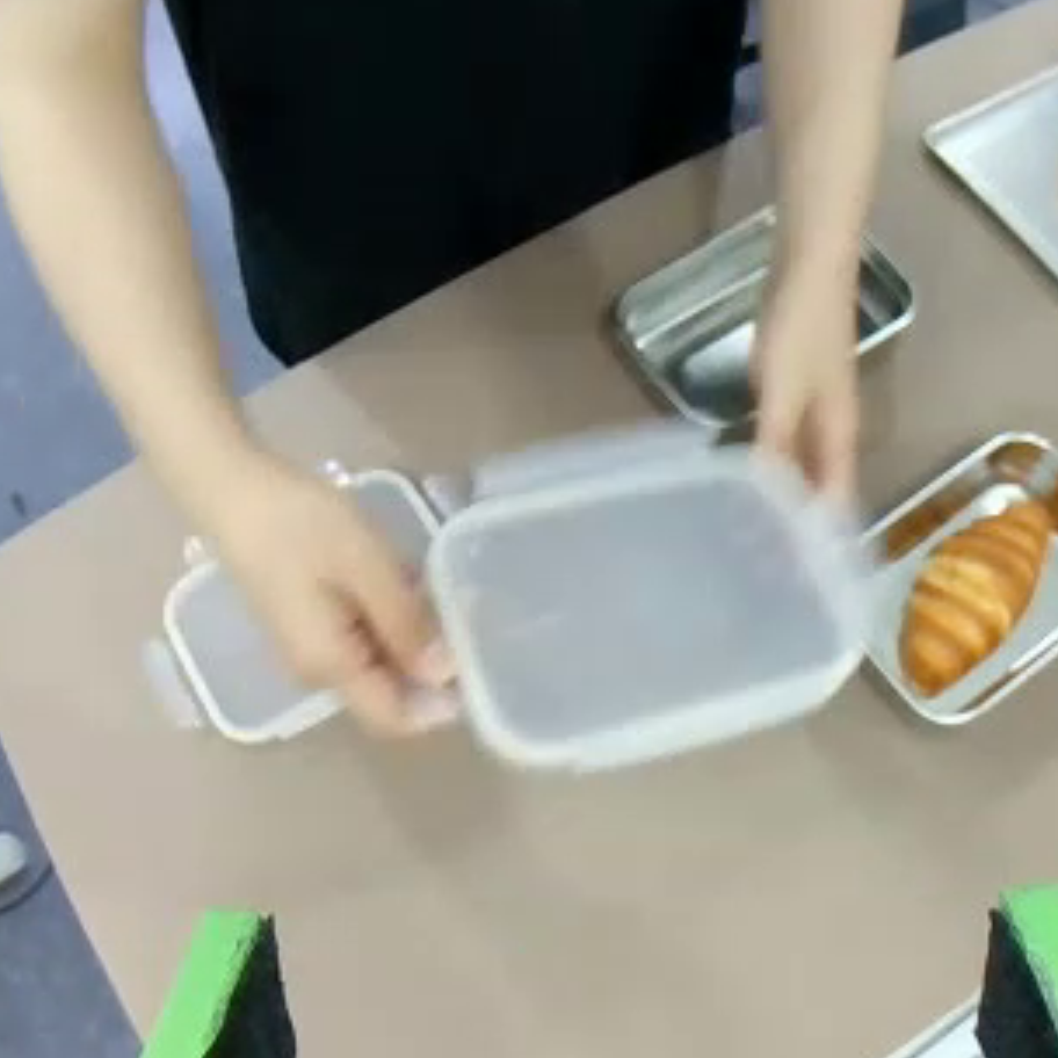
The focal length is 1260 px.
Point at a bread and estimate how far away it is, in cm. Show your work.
Location: (972, 589)
Opposite edges: (926, 562), (1015, 622)
Span in the image = sqrt((1015 - 926)^2 + (622 - 562)^2) = 107 px
True span ≈ 6.6 cm
Depth = focal length * true span / span in the image = 1260 * 6.6 / 107 = 77.7 cm
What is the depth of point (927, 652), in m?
0.748
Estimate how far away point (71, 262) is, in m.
0.588
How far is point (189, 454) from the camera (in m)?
0.606
